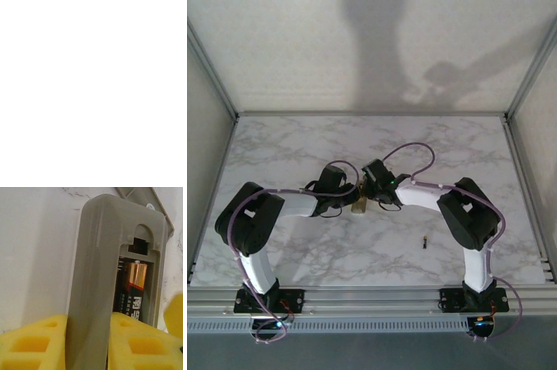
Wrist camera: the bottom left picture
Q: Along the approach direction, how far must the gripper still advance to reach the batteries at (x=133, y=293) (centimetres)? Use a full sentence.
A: The approach depth from the fingertips to the batteries at (x=133, y=293) is about 0.6 centimetres.
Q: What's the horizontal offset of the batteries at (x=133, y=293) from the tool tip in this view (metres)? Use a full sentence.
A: In the left-right direction, the batteries at (x=133, y=293) is displaced from the claw by 0.021 metres to the right.
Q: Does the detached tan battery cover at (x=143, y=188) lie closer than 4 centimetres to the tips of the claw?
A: No.
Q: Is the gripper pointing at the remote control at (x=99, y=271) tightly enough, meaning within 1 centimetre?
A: No.
